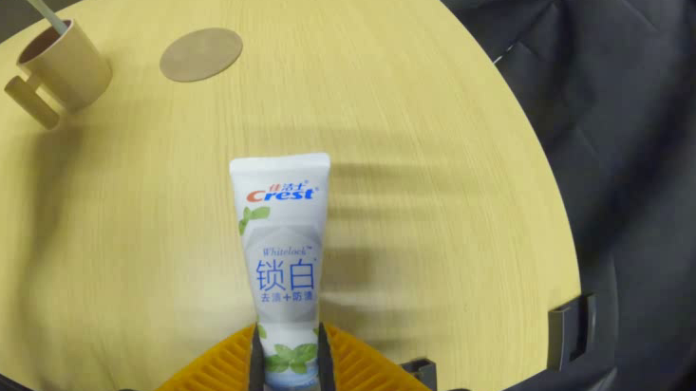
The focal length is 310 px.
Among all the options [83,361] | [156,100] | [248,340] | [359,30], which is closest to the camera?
[248,340]

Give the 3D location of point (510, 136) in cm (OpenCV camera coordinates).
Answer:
(16.7, -6.5, 27.4)

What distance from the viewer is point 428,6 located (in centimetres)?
35.0

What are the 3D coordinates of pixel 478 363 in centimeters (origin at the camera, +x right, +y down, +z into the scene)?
(11.1, 15.0, 19.4)

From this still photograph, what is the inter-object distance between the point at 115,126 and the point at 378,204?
258 millimetres

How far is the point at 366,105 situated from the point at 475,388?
0.292m

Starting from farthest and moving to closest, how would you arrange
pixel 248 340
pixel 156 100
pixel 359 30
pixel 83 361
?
pixel 359 30 > pixel 156 100 > pixel 83 361 > pixel 248 340

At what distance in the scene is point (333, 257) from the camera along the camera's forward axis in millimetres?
211

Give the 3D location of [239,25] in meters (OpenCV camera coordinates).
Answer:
(-0.118, -0.230, 0.292)

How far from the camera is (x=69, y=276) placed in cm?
16.9

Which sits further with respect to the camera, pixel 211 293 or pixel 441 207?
pixel 441 207

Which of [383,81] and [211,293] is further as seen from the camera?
[383,81]

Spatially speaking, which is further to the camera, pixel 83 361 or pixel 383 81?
pixel 383 81

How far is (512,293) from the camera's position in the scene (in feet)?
0.713

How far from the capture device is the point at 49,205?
0.186 m

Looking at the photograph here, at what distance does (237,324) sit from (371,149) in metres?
0.182

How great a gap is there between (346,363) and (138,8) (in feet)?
1.784

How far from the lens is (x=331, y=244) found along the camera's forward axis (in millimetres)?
214

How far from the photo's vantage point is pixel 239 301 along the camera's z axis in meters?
0.192

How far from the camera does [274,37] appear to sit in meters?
0.288

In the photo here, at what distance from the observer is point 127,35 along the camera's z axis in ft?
0.895

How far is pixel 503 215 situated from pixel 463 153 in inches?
2.80

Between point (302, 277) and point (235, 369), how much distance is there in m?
0.051
